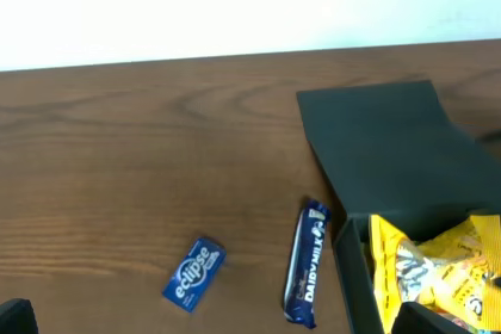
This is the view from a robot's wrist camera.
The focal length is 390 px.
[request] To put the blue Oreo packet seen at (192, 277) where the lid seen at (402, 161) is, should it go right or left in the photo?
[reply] Right
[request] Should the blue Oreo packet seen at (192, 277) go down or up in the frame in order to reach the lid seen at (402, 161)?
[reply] Up
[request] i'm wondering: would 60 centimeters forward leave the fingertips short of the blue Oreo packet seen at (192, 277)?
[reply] Nope
